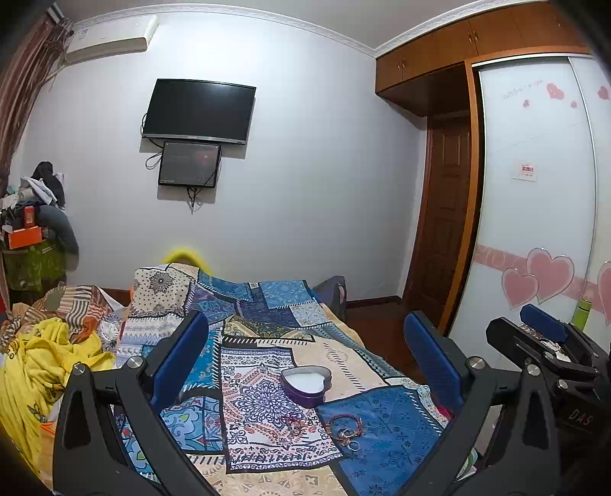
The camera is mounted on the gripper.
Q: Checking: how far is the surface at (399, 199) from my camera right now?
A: 2098 millimeters
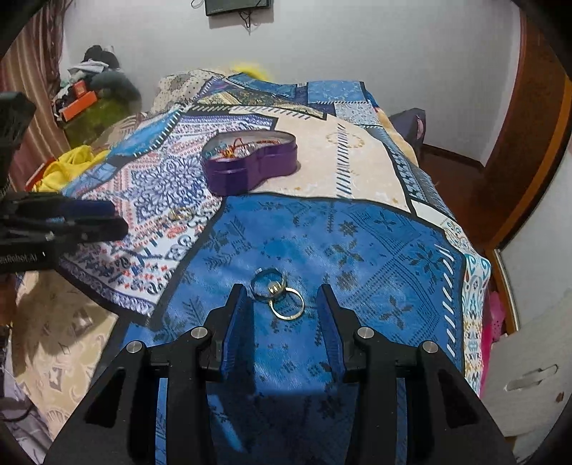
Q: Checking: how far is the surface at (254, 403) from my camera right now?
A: 86 millimeters
